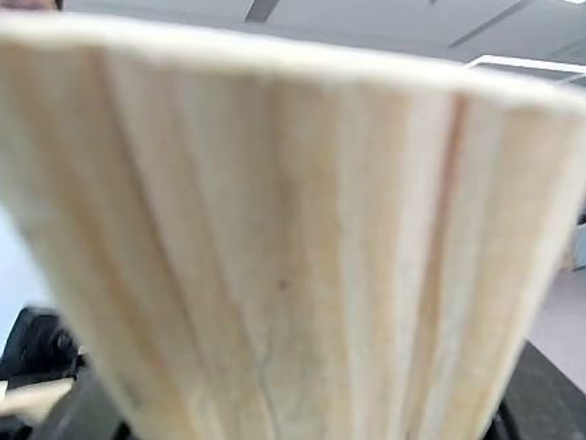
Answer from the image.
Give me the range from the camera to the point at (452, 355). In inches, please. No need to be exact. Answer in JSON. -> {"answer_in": 2}
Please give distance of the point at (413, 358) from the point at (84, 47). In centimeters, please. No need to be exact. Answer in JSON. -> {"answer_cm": 4}
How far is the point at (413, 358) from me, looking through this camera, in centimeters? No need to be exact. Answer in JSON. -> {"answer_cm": 4}
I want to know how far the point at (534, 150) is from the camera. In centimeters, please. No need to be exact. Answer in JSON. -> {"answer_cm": 4}
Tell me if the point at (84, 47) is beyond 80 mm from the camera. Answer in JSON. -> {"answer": false}
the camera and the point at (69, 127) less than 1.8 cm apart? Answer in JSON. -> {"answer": false}
